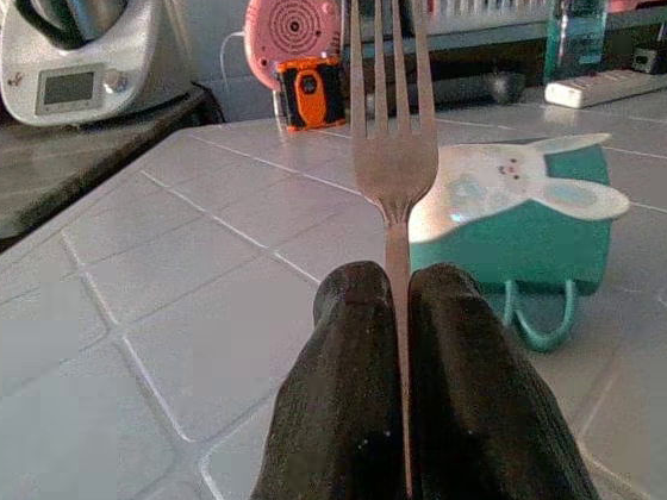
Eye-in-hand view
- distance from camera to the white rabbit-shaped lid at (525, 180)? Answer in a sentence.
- I'd estimate 214 millimeters.
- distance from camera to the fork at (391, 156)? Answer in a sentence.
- I'd estimate 132 millimeters.
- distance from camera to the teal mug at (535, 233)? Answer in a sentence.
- I'd estimate 211 millimeters.
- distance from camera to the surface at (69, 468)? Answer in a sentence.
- I'd estimate 187 millimeters.
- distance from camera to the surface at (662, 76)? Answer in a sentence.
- I'd estimate 588 millimeters.
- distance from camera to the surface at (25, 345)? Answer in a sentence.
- I'd estimate 267 millimeters.
